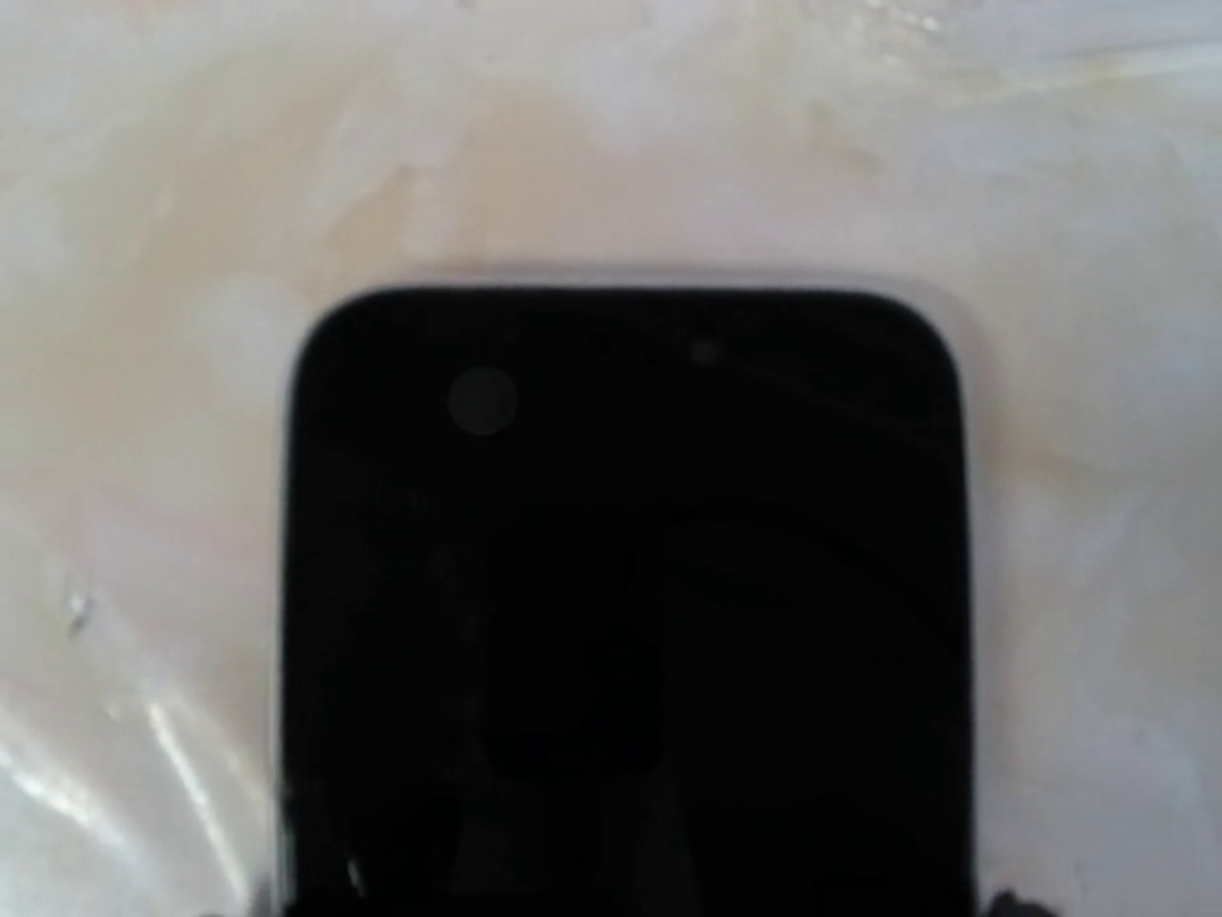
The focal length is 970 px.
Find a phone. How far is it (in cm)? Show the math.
Pixel: (625, 644)
Edges: (285, 601), (969, 601)
Size in the image = 969 − 285 = 684 px
Physical size ≈ 7.2 cm
Depth = focal length × physical size ÷ size in the image = 970 × 7.2 ÷ 684 = 10.2 cm
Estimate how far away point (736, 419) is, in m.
0.10
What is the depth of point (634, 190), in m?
0.11
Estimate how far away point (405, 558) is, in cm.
9.7
